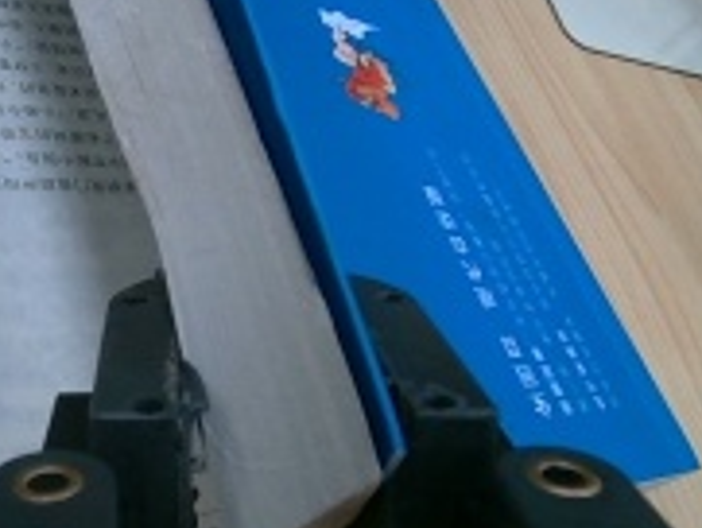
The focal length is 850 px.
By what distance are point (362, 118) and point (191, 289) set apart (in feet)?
0.375

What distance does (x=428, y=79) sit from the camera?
222 millimetres

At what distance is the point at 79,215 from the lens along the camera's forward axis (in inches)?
6.60

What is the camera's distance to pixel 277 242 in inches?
3.53

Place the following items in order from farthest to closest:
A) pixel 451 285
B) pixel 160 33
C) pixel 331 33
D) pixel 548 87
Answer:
pixel 548 87 → pixel 331 33 → pixel 451 285 → pixel 160 33

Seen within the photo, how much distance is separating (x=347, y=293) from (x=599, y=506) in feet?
0.097

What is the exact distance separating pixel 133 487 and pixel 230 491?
1.3cm

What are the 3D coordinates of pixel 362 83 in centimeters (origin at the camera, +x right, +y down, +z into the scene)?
(0.2, -4.3, 20.4)

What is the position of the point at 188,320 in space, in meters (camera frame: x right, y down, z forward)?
(-0.017, 0.006, 0.088)

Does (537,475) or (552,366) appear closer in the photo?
(537,475)

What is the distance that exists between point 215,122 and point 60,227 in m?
0.082

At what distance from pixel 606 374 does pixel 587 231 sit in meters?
0.095

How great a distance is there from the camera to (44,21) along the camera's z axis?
19.7 centimetres

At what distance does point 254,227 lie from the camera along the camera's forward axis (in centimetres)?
9.0

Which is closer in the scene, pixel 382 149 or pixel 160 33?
pixel 160 33

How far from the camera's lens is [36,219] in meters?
0.163

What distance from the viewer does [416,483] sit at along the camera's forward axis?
7.8 centimetres

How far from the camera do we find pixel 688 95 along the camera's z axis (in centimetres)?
36.1

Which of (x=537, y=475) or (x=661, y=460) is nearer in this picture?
(x=537, y=475)

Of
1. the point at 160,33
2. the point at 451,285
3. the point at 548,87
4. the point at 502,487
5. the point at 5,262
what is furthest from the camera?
the point at 548,87

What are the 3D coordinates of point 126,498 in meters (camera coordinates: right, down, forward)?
(-0.020, 0.021, 0.072)

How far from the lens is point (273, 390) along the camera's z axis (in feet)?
0.276

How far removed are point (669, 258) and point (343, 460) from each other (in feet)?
0.770
